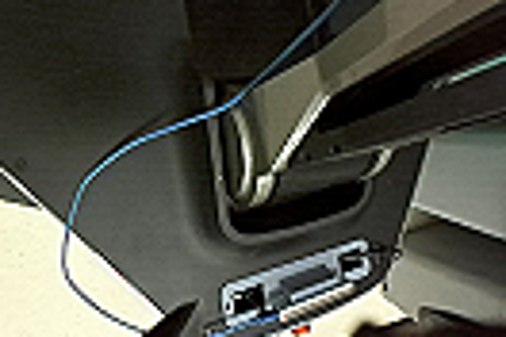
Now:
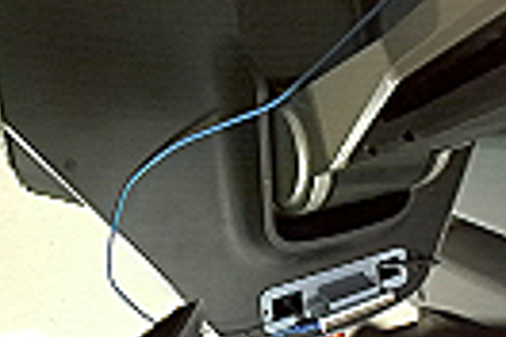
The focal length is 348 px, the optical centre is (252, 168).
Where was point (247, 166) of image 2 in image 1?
[199, 163]
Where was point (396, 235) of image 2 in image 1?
[356, 226]
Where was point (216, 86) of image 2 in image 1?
[166, 87]
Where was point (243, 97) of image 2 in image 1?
[193, 100]
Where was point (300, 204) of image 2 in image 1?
[248, 198]
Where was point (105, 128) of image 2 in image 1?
[57, 130]
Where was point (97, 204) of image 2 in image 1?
[52, 204]
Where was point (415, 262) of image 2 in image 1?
[377, 254]
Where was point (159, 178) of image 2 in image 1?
[113, 177]
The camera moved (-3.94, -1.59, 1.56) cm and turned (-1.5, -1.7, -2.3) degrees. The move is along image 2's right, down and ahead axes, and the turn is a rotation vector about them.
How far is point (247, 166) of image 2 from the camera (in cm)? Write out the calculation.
Same point in image 1: (199, 163)
Lens distortion: small
With the camera's turn undone = (199, 163) rotated by (1.5, 1.7, 2.3) degrees = (210, 152)
Disparity in x = 210 - 247 = -37 px
Pixels from centre = 210 - 252 = -42 px
Depth = (focal length · move right - pixels from centre · move ahead) / disparity = (348 · (-3.94) - (-42) · 1.56) / (-37) = (-1371.12 - (-65.52)) / (-37) = -1305.6 / (-37) = 35.3 cm
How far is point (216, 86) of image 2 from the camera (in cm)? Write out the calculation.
Same point in image 1: (166, 87)
Lens distortion: small
With the camera's turn undone = (166, 87) rotated by (1.5, 1.7, 2.3) degrees = (180, 75)
Disparity in x = 180 - 216 = -36 px
Pixels from centre = 180 - 252 = -72 px
Depth = (focal length · move right - pixels from centre · move ahead) / disparity = (348 · (-3.94) - (-72) · 1.56) / (-36) = (-1371.12 - (-112.32)) / (-36) = -1258.8 / (-36) = 35.0 cm
